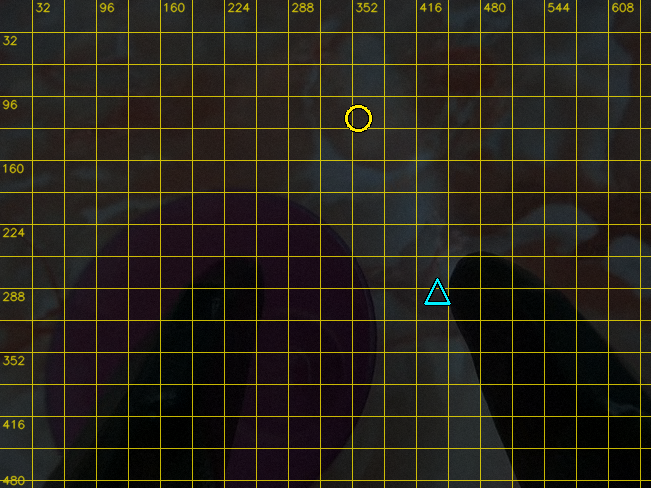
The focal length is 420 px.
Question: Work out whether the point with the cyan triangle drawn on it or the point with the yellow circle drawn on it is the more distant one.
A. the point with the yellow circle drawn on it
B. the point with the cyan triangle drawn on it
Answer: A.

